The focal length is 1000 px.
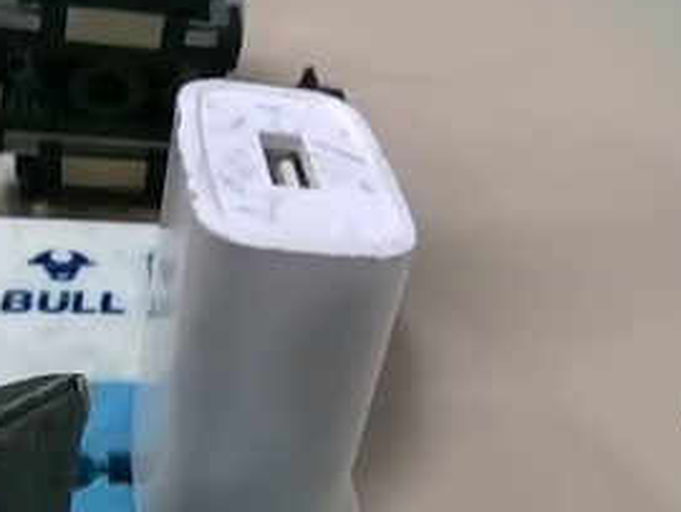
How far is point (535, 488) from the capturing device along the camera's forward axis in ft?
0.59

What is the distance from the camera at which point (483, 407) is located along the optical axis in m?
0.20

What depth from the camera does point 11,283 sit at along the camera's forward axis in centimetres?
15.5

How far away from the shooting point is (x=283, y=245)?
0.09 metres

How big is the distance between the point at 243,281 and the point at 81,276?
0.07 m

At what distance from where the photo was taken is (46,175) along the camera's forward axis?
0.22m

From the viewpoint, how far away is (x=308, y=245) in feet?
0.31

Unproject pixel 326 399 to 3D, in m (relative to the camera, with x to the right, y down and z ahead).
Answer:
(-0.001, 0.015, 0.103)

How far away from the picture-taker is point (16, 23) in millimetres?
191

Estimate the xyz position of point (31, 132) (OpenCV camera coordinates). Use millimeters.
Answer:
(-64, -25, 207)

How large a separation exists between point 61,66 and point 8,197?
0.04m

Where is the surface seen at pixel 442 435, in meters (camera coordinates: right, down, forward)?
(0.019, 0.034, 0.189)

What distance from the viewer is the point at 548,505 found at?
0.18 metres

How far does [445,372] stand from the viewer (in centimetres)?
20.7

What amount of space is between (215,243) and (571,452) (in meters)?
0.12
